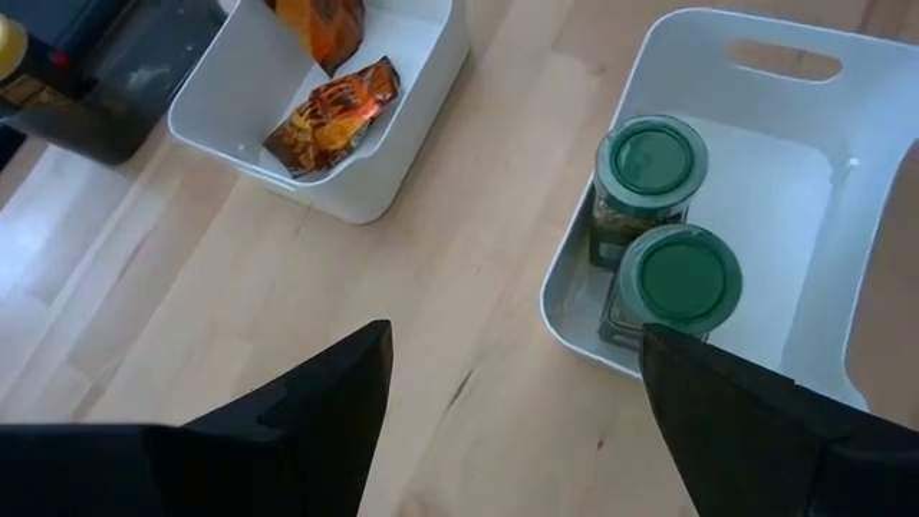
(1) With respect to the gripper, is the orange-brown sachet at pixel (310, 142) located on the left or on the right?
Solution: left
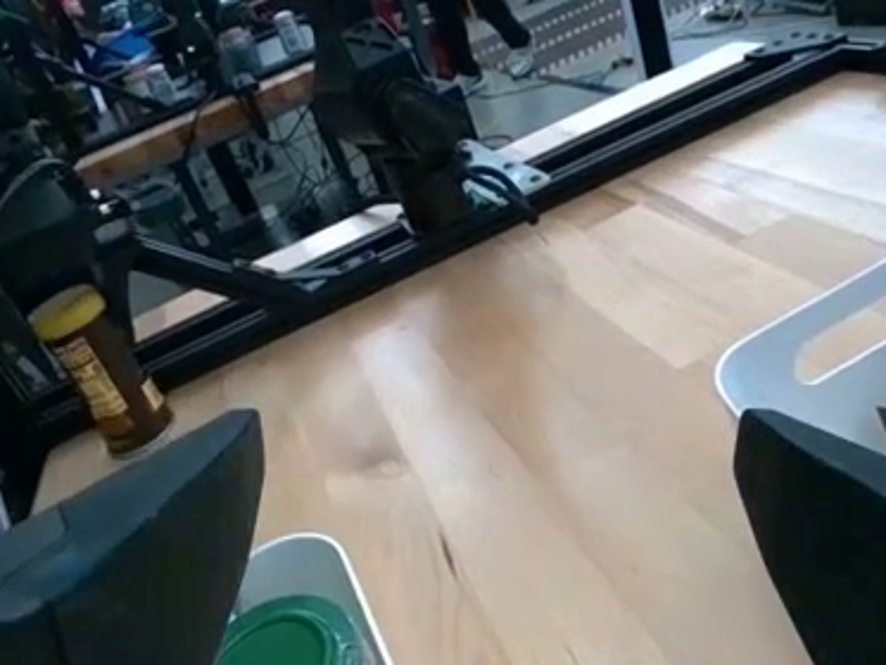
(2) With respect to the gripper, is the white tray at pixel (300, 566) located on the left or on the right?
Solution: left
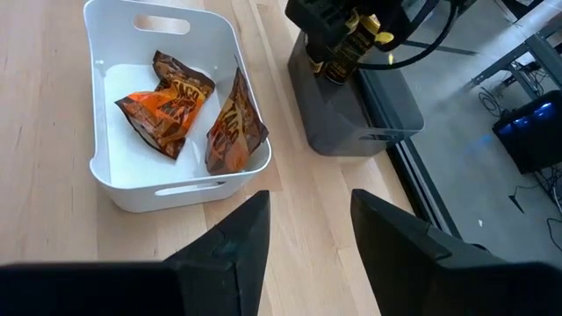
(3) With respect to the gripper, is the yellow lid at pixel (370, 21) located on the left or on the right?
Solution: right
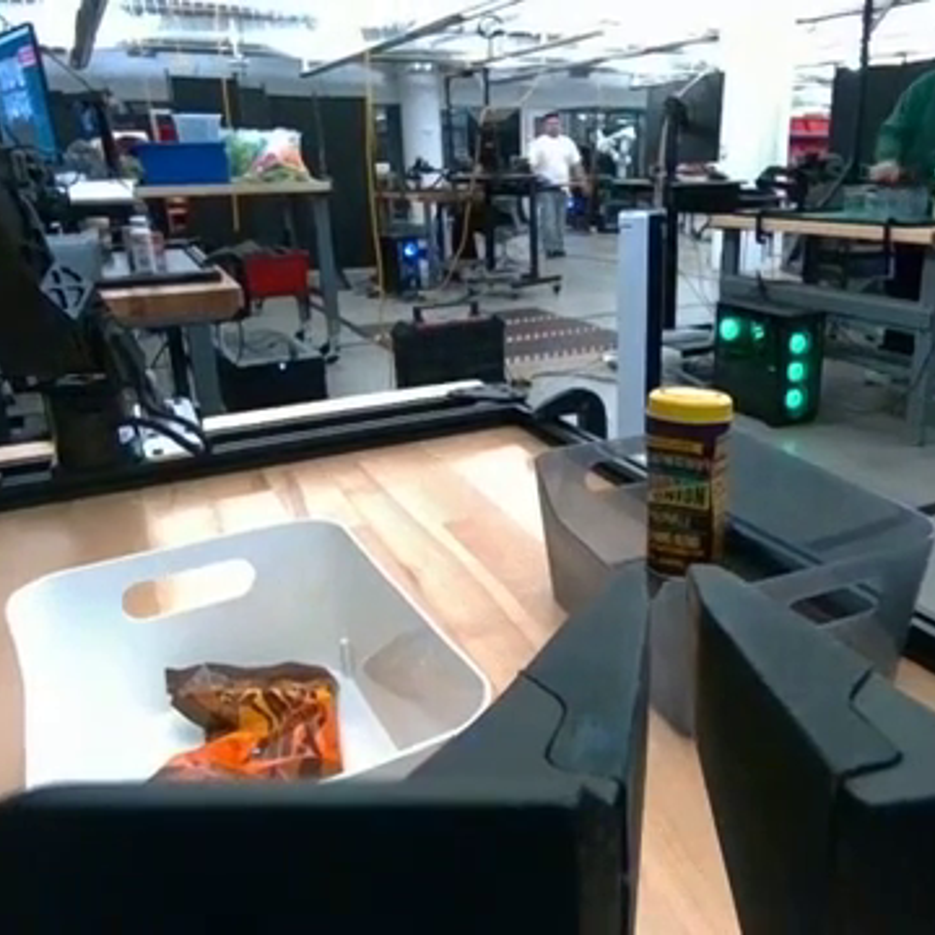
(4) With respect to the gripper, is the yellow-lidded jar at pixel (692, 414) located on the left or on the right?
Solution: right
